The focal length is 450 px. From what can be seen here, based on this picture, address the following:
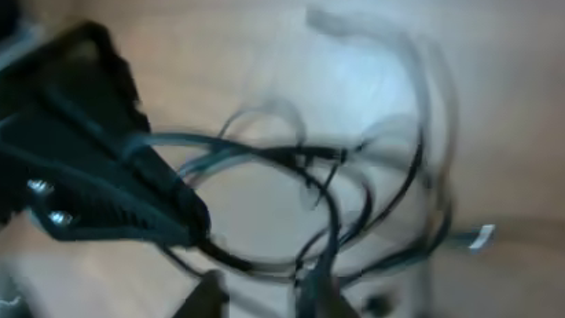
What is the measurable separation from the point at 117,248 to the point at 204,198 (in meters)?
0.214

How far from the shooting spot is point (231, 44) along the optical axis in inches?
19.06

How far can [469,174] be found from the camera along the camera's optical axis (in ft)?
0.955

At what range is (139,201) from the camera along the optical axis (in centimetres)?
15.1

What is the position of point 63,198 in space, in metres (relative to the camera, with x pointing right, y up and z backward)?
(-0.085, -0.016, -0.173)

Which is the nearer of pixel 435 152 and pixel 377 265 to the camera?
pixel 435 152

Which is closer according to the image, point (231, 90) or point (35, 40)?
point (35, 40)

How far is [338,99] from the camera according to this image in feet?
1.220

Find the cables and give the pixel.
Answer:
(356, 190)

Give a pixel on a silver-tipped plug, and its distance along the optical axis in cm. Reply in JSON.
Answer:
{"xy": [480, 240], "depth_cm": 28.4}

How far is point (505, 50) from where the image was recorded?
0.922 feet

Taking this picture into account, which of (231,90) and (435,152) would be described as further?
(231,90)

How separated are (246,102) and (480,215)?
254 mm

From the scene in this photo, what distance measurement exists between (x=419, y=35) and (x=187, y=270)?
0.346m

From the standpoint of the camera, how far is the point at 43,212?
17.7 cm

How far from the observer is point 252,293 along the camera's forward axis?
1.394ft

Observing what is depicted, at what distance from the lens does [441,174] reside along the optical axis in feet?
0.999

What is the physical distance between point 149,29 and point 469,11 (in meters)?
0.469

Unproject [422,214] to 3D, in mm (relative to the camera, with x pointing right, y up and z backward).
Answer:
(96, -37, -312)
